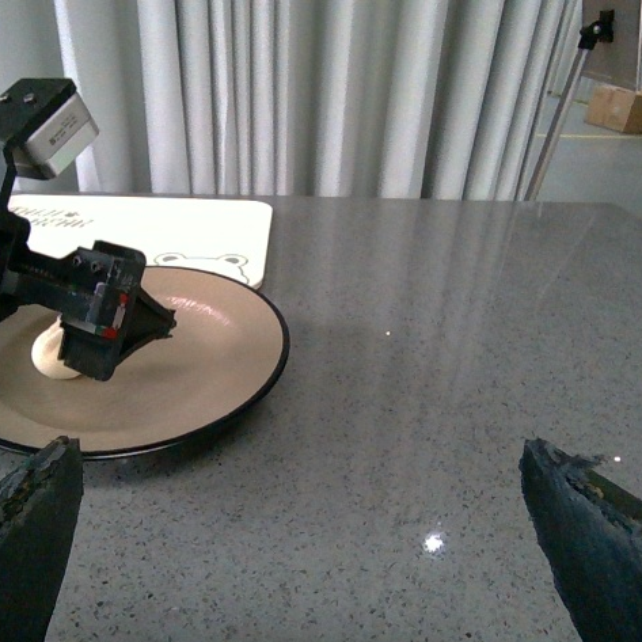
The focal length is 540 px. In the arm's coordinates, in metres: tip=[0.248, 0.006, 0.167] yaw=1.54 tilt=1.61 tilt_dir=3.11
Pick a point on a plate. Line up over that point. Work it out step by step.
Plate: at (186, 383)
Spot straight below the gripper: below the picture
Error right in the picture ≈ -0.052 m
Error up in the picture ≈ 0.225 m
Picture right, in the arm's axes = (cos(yaw), sin(yaw)) = (cos(1.54), sin(1.54)) = (0.031, 1.000)
Picture up, in the arm's axes = (-sin(yaw), cos(yaw)) = (-1.000, 0.031)
Move = error right × picture right + error up × picture up = -0.052 × (0.031, 1.000) + 0.225 × (-1.000, 0.031) = (-0.227, -0.045) m
Goal = tip + move = (0.248, 0.006) + (-0.227, -0.045) = (0.021, -0.039) m
Length of the move = √((-0.227)² + (-0.045)²) = 0.231 m
Lined up before moving (within 0.02 m)? 0.231 ≥ 0.02, so no
